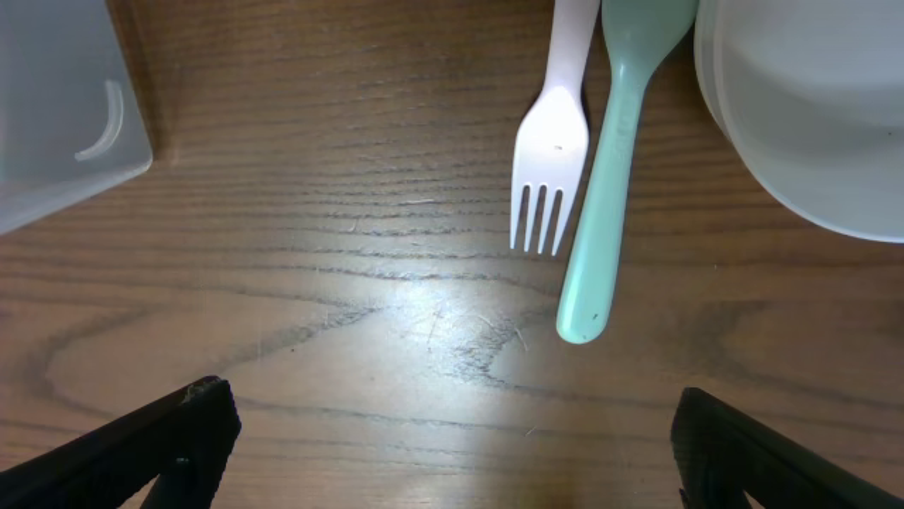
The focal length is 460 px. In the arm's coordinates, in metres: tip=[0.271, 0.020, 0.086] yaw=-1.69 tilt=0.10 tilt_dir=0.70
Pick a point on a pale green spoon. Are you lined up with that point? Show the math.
Pale green spoon: at (644, 23)
Where the gripper would land: (467, 252)
Error right in the picture ≈ 0.056 m
Error up in the picture ≈ 0.084 m
Picture right, in the arm's axes = (cos(yaw), sin(yaw)) = (cos(-1.69), sin(-1.69)) = (-0.119, -0.993)
Picture up, in the arm's axes = (-sin(yaw), cos(yaw)) = (0.993, -0.119)
Move = error right * picture right + error up * picture up = 0.056 * (-0.119, -0.993) + 0.084 * (0.993, -0.119) = (0.077, -0.066) m
Target = tip + move = (0.271, 0.020) + (0.077, -0.066) = (0.348, -0.046) m
Length of the move = sqrt(0.077^2 + (-0.066)^2) = 0.101 m
Lined up (within 0.02 m)? 0.101 >= 0.02, so no
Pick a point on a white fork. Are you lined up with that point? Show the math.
White fork: at (554, 135)
Where the gripper would land: (467, 252)
Error right in the picture ≈ 0.031 m
Error up in the picture ≈ 0.048 m
Picture right, in the arm's axes = (cos(yaw), sin(yaw)) = (cos(-1.69), sin(-1.69)) = (-0.119, -0.993)
Picture up, in the arm's axes = (-sin(yaw), cos(yaw)) = (0.993, -0.119)
Move = error right * picture right + error up * picture up = 0.031 * (-0.119, -0.993) + 0.048 * (0.993, -0.119) = (0.044, -0.036) m
Target = tip + move = (0.271, 0.020) + (0.044, -0.036) = (0.315, -0.016) m
Length of the move = sqrt(0.044^2 + (-0.036)^2) = 0.057 m
Lined up (within 0.02 m)? 0.057 >= 0.02, so no
